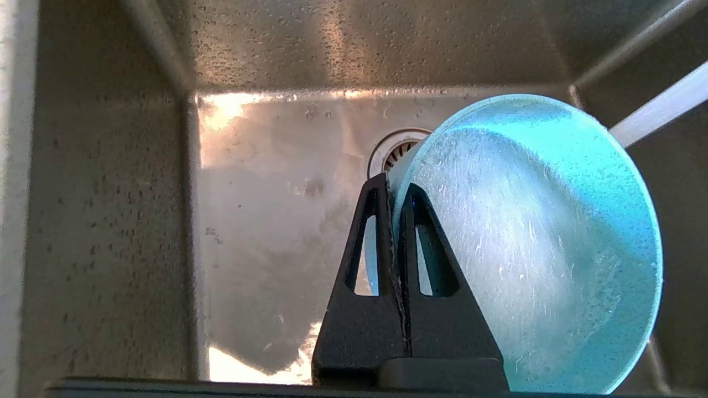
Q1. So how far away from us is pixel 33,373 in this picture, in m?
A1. Roughly 0.120 m from the viewpoint.

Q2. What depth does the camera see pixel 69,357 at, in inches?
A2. That's 5.5 in.

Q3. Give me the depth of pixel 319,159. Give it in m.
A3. It's 0.375 m away.

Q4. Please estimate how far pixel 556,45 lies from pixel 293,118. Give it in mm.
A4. Roughly 287 mm.

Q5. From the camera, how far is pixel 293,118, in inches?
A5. That's 15.0 in.

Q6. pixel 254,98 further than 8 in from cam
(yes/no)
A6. Yes.

